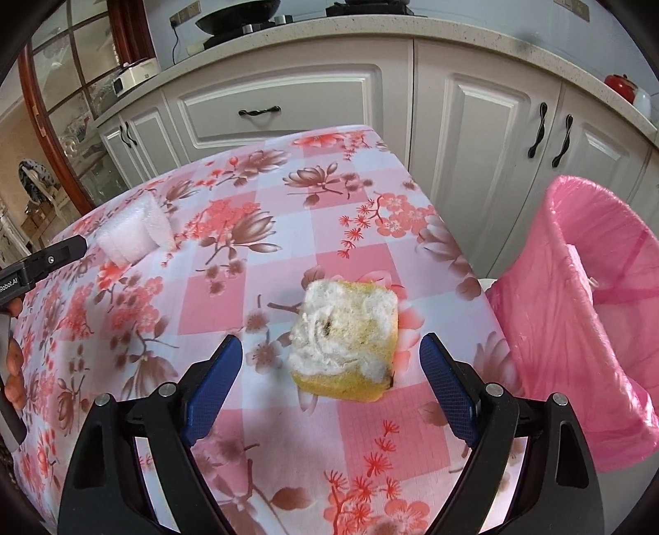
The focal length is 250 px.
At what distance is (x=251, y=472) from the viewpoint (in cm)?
10.6

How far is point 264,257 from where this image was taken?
0.203 m

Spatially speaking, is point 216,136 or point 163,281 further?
point 216,136

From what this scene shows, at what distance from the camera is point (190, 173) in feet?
1.078

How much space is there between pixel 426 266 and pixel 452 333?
0.185ft

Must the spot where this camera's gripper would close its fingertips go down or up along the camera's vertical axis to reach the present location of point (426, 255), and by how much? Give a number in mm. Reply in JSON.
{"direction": "up", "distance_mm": 49}

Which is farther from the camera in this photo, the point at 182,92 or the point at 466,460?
the point at 182,92

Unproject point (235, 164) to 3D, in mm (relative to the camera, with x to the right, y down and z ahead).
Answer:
(-134, -151, 317)

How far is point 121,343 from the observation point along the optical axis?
16.2 centimetres

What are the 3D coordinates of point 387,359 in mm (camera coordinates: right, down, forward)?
(28, 44, 118)

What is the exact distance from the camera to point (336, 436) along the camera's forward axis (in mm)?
119

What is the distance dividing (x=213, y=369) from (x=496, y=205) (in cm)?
63.0

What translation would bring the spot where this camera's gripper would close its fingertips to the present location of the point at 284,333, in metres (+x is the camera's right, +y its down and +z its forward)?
(-0.031, 0.004, 0.031)

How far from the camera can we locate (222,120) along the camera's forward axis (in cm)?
58.0

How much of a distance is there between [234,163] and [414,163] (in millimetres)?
388

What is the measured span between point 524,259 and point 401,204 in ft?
0.410

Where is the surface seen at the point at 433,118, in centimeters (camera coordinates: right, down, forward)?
(20.3, -30.5, 40.9)

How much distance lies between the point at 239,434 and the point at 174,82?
85.4 cm

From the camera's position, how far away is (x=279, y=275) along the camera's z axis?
190 millimetres

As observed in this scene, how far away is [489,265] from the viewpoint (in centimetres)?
65.0

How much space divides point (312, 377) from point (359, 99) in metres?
0.520

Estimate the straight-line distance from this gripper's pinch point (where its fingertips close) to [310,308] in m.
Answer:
0.021

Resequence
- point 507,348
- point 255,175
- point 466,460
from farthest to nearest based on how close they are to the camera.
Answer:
point 255,175, point 507,348, point 466,460

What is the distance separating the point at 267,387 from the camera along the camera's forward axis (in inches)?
5.49

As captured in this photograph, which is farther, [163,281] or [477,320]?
[163,281]

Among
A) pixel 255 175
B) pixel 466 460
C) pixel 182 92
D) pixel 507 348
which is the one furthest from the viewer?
pixel 182 92

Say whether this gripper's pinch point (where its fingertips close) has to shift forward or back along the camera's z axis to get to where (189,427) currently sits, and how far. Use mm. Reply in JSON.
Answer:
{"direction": "back", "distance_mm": 70}
